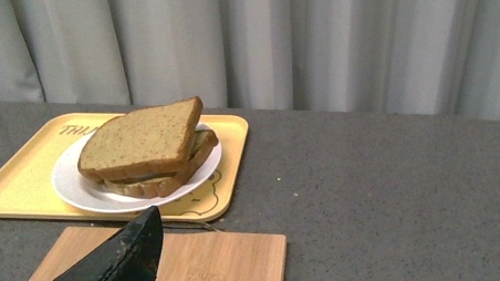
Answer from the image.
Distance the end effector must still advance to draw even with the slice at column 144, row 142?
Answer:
35.2 cm
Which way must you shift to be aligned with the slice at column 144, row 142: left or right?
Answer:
left
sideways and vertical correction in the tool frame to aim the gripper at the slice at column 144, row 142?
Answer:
left by 18.7 cm, down by 20.9 cm
